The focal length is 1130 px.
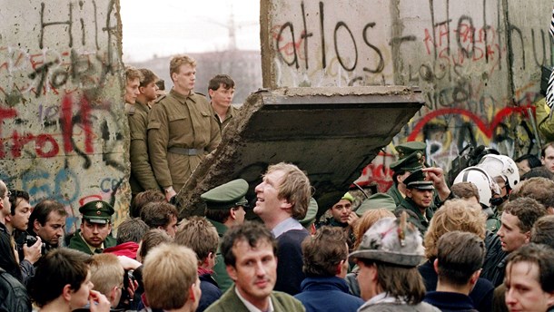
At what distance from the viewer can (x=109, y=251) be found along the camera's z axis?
28.7 feet

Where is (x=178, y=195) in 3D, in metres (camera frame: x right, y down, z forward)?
(-0.95, 0.38, 10.82)

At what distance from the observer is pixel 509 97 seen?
16141mm

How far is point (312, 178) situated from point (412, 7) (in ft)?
16.2

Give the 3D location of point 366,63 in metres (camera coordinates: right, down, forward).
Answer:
(1.17, -1.22, 14.71)

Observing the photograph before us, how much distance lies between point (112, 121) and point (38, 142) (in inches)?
33.6

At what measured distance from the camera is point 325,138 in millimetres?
10586

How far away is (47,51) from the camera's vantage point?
39.8 ft

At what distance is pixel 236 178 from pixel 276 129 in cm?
64

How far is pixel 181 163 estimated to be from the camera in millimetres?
12508

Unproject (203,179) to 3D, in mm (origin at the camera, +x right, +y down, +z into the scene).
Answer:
(-674, 214, 10383)

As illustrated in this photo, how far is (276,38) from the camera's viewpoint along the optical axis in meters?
14.0

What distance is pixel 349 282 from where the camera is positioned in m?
7.62

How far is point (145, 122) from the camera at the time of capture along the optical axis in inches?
498

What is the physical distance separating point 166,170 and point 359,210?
2.65 m

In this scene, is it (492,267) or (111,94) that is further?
(111,94)

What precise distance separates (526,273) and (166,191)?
21.7ft

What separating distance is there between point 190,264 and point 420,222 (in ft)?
15.1

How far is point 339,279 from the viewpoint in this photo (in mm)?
6766

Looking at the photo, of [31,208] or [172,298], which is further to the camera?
[31,208]

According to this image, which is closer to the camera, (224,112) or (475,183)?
(475,183)

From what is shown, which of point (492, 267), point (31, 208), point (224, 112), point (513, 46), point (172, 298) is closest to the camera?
point (172, 298)

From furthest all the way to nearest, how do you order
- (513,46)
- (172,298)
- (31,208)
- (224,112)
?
1. (513,46)
2. (224,112)
3. (31,208)
4. (172,298)
